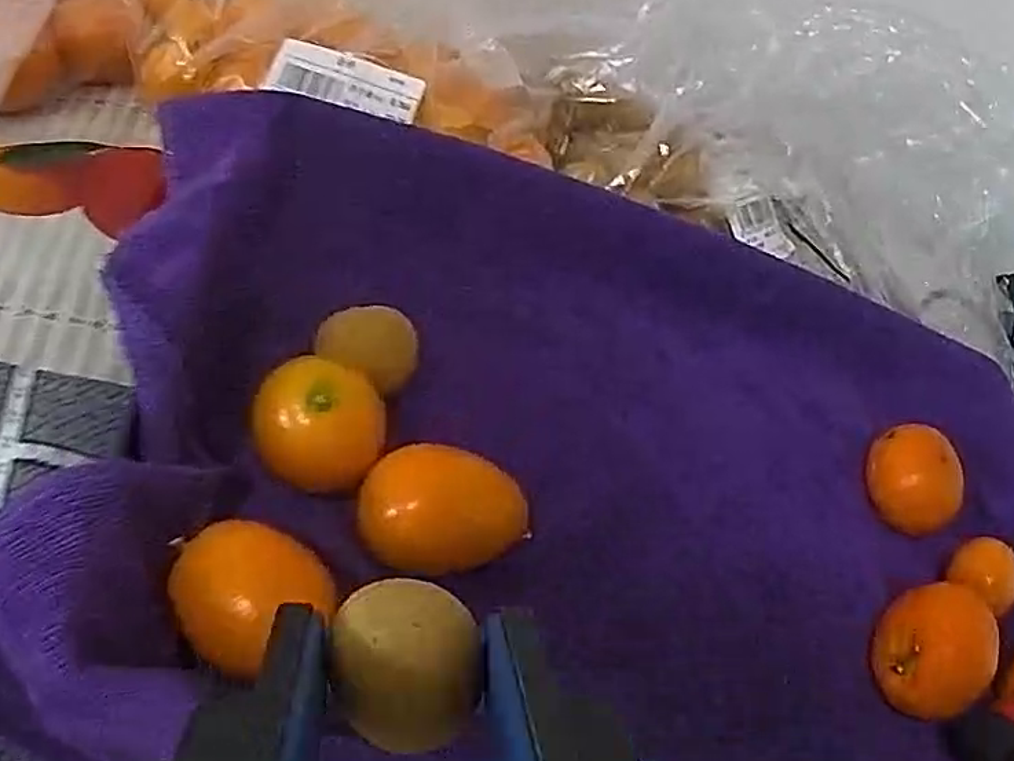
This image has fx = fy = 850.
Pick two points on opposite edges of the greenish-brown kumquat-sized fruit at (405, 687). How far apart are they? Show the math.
True size ~ 2.5 cm
Edges: (405, 578), (405, 753)
Apparent size = 753 - 578 = 175 px
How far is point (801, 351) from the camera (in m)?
0.300
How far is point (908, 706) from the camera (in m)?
0.205
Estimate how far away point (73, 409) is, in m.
0.202
